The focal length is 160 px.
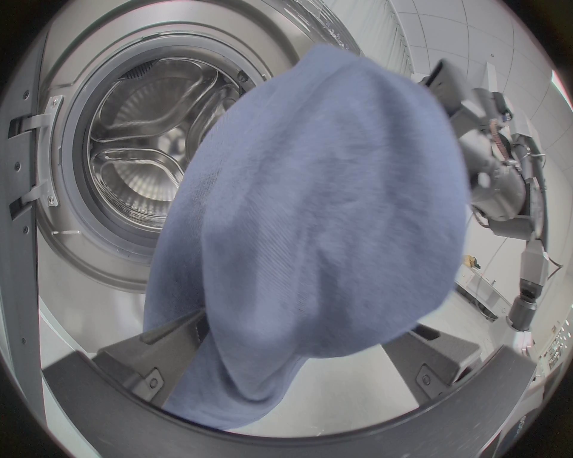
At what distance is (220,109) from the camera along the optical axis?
1.225ft

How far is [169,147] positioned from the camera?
0.336 m

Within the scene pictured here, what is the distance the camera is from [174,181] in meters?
0.391

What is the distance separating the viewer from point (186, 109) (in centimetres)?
30.3

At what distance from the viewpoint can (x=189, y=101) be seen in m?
0.296

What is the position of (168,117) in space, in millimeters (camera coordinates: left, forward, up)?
(305, 283, 288)

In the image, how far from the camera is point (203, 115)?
34.2 cm

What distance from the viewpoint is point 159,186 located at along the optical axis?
363mm

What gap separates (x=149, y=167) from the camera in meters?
0.327

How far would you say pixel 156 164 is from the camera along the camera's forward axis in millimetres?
336
